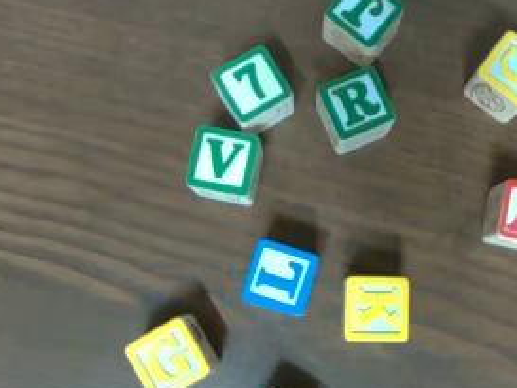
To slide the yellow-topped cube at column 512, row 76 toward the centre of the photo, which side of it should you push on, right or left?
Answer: right
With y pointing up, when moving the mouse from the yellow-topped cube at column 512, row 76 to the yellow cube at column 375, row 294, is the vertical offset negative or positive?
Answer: negative
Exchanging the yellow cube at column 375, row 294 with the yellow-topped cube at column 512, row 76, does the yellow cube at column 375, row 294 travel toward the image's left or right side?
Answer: right
